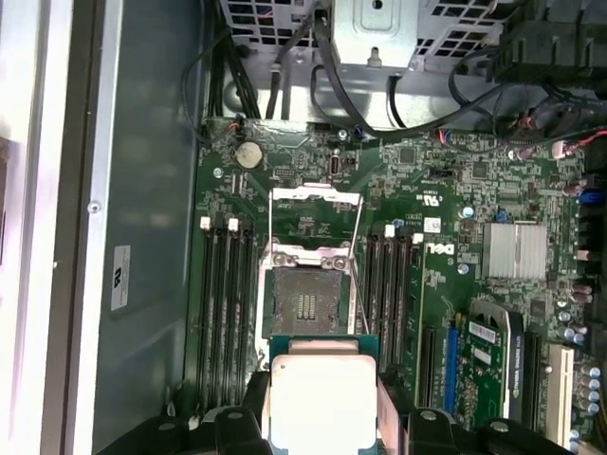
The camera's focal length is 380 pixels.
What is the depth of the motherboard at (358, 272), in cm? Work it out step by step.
Physical span ≈ 30.5 cm
Opposite edges: (191, 259), (587, 291)
Apparent span = √((587 − 191)² + (291 − 259)²) = 397 px
Depth = focal length × physical span / apparent span = 380 × 30.5 / 397 = 29.2 cm
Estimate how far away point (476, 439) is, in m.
0.106
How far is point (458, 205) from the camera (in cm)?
29.4
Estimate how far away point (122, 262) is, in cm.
17.8
